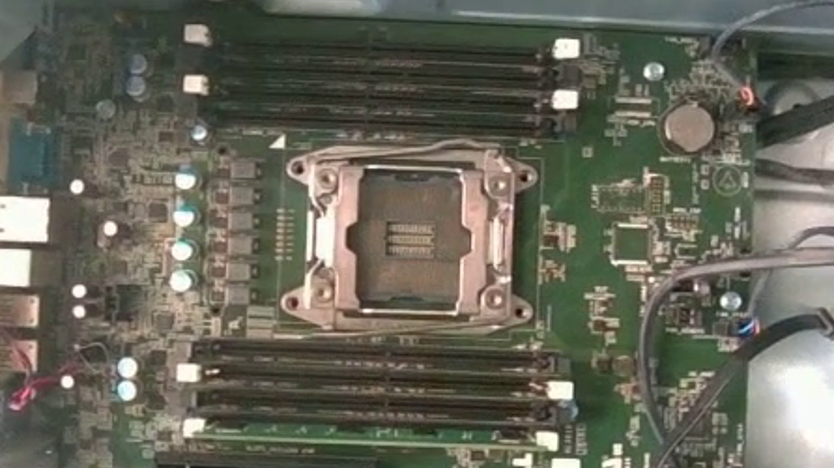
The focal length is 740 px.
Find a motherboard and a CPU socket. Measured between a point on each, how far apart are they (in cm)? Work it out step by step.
Motherboard: pixel (363, 249), depth ≈ 30.4 cm
CPU socket: pixel (408, 225), depth ≈ 30.5 cm
Offset in the image plane ≈ 2.1 cm
Depth offset = 30.5 − 30.4 = 0.1 cm
Straight-line distance = √(offset in the image plane² + depth offset²) = √(2.1² + 0.1²) = 2.1 cm
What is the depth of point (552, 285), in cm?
30.7
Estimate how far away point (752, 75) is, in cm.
30.4
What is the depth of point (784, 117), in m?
0.321
